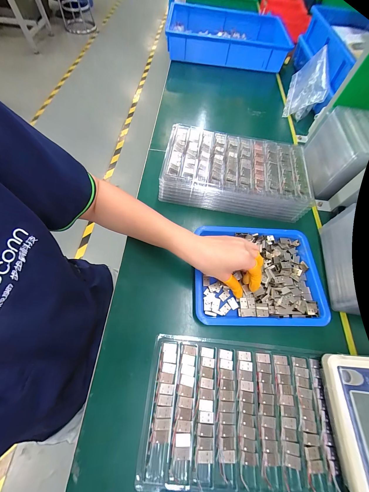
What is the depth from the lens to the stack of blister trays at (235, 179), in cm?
41.8
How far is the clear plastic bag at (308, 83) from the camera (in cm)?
57.4
